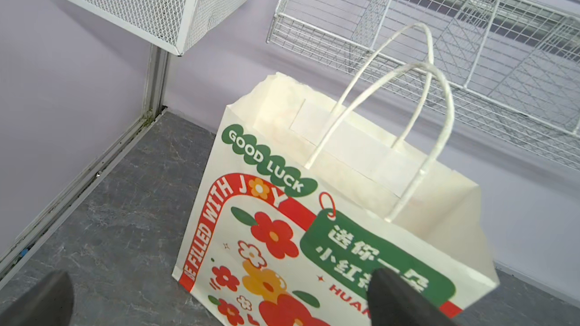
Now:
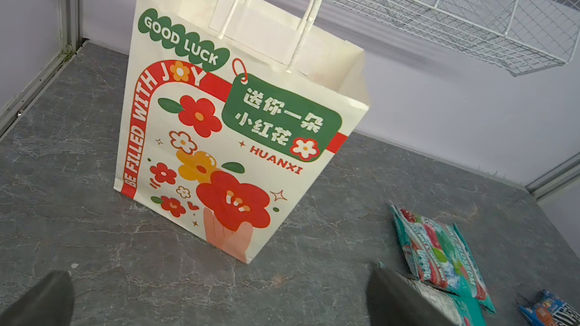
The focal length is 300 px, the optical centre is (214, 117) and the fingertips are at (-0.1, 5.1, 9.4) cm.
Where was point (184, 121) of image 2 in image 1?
[256, 235]
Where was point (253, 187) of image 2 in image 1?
out of view
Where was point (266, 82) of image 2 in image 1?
[358, 225]
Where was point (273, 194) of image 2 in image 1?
out of view
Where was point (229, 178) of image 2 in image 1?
[300, 307]
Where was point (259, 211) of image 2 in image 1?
out of view
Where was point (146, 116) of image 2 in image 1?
[216, 218]
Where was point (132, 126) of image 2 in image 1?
[200, 223]
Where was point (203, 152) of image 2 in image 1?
[273, 272]
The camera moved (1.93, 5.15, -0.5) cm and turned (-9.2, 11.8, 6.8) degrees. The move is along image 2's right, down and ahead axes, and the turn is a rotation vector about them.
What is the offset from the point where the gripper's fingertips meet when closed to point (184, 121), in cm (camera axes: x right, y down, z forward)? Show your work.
Same point in image 1: (256, 235)
Lens distortion: small, but non-square pixels can throw off triangulation
Depth: about 30.1 cm
Right of the camera = (x - centre x) * depth / focal length = (184 - 214) * 30.1 / 300 = -3.0 cm
Down from the camera = (y - centre y) * depth / focal length = (121 - 117) * 30.1 / 300 = 0.4 cm
From the fingertips = (right, down, depth) - fingertips = (-3.0, 0.4, 30.1) - (-0.1, 5.1, 9.4) = (-2.9, -4.7, 20.7) cm
Is that point where the fingertips would close? no
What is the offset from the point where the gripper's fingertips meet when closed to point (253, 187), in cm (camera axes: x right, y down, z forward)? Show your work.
Same point in image 1: out of view, so can't triangulate
Depth: about 31.8 cm
Right of the camera: about 4.2 cm
Down from the camera: about 6.8 cm
From the fingertips = (right, down, depth) - fingertips = (4.2, 6.8, 31.8) - (-0.1, 5.1, 9.4) = (4.3, 1.7, 22.4) cm
Is that point where the fingertips would close? no
